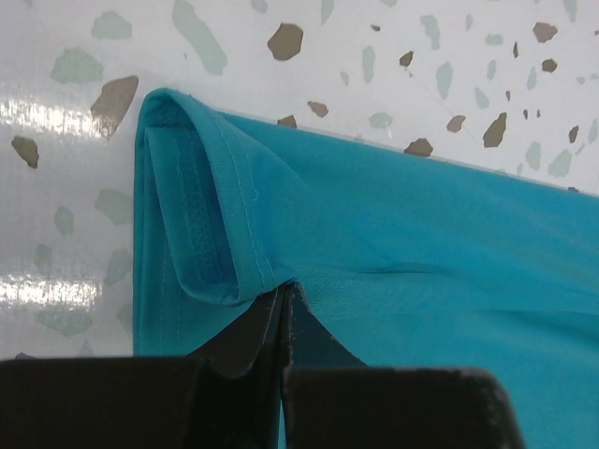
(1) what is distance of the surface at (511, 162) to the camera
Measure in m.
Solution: 0.231 meters
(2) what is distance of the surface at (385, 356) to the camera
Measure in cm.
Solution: 19.8 centimeters
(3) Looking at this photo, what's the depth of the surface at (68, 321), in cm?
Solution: 15.0 centimeters
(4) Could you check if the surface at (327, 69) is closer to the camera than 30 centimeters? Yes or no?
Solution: yes
